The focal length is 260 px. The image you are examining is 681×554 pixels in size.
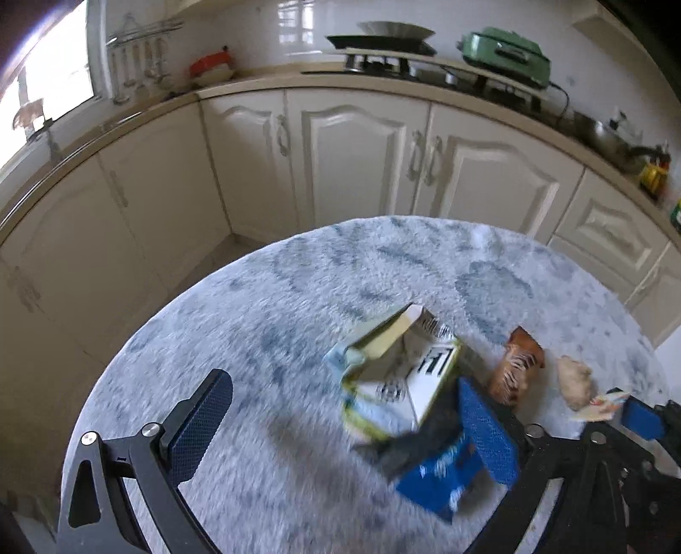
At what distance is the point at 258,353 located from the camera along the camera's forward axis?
15.1 cm

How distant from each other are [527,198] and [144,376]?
0.792 metres

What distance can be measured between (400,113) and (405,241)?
0.539 metres

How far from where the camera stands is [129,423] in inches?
4.49

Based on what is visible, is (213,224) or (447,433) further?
(213,224)

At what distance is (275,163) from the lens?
83.3 centimetres

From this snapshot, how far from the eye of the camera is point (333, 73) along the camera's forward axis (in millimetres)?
558

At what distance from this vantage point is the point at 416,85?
1.571ft

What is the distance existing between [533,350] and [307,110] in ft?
2.600

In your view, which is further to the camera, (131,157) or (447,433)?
(131,157)

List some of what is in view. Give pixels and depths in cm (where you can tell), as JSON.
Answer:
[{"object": "blue-and-brown snack wrapper", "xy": [438, 477], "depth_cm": 10.3}, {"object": "crumpled green-and-white wrapper", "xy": [396, 375], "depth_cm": 11.5}, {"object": "fuzzy blue-white cloth", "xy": [256, 299], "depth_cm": 17.6}, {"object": "crumpled paper ball", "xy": [575, 382]}]

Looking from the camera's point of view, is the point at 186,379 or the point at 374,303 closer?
the point at 186,379

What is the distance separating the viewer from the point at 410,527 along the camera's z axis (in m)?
0.092

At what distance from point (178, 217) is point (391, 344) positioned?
43.17 inches

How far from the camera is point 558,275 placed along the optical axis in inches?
7.74

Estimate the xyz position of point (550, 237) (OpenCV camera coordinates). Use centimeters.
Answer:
(57.1, -17.1, 58.9)

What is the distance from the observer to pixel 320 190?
84.4 cm

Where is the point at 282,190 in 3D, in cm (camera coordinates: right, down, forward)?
(-22.2, -38.7, 91.0)
